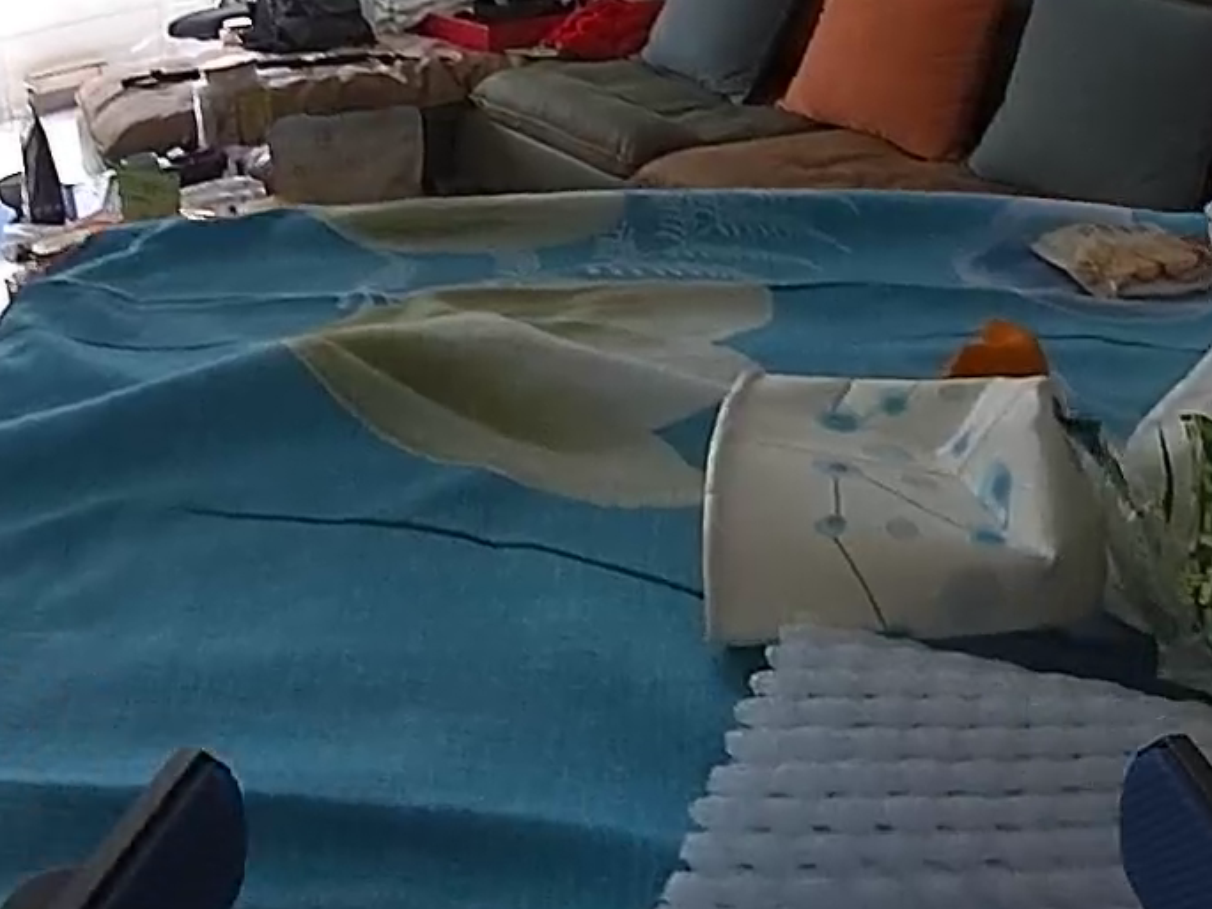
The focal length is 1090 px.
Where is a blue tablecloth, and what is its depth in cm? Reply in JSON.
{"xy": [318, 686], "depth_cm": 19.4}
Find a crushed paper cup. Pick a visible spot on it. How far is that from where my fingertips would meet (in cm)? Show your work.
Where the fingertips would meet: at (682, 729), depth ≈ 13.1 cm
Crushed paper cup: at (885, 527), depth ≈ 19.6 cm
Forward = object depth - fingertip depth = 19.6 - 13.1 = 6.5 cm
Right of the fingertips ≈ 3.7 cm
Down from the fingertips ≈ -2.0 cm
Distance = √(forward² + right² + down²) = √(6.5² + 3.7² + (-2.0)²) = 7.7 cm
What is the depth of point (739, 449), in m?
0.214
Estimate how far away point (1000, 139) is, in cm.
166.8
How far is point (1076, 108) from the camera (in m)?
1.545
